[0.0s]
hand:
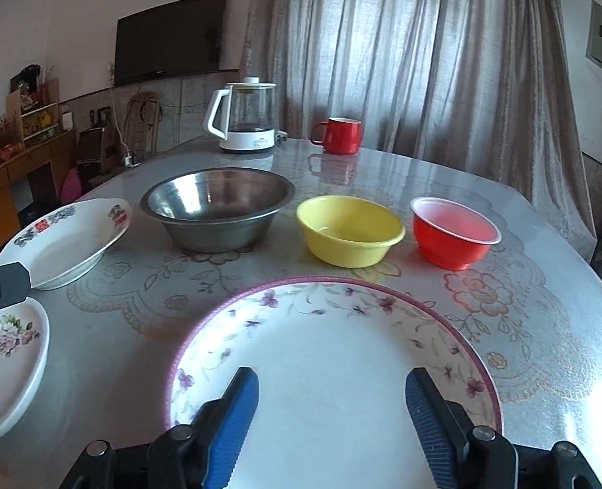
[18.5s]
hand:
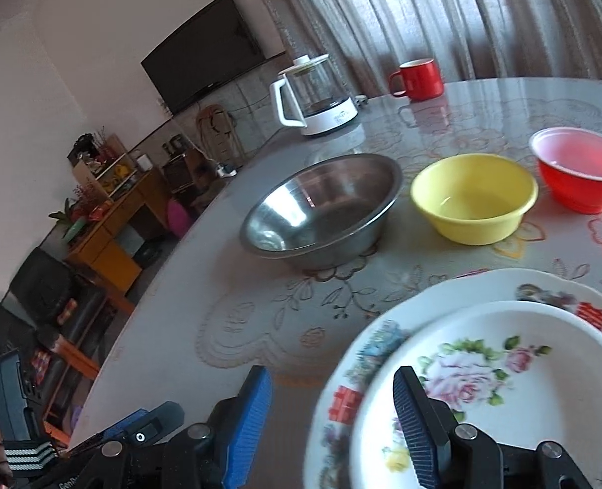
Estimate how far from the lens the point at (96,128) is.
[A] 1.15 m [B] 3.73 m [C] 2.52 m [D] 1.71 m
C

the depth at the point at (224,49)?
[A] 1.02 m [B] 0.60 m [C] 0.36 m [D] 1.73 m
D

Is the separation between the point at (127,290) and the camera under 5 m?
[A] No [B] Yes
B

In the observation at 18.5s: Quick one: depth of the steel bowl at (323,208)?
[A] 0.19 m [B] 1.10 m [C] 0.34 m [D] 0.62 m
C

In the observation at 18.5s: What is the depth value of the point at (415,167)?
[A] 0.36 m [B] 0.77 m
A

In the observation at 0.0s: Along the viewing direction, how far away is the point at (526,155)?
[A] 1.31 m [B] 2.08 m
A

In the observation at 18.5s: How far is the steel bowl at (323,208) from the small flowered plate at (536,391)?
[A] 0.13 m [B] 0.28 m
B

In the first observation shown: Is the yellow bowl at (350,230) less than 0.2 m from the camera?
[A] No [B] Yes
A

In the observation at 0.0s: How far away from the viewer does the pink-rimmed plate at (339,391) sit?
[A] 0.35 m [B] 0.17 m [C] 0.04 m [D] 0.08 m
B

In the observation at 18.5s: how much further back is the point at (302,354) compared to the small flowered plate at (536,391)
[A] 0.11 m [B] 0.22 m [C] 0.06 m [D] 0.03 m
A

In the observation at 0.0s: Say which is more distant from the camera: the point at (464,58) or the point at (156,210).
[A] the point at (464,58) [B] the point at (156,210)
A

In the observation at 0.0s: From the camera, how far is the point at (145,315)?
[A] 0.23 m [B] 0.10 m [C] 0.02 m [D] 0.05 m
A

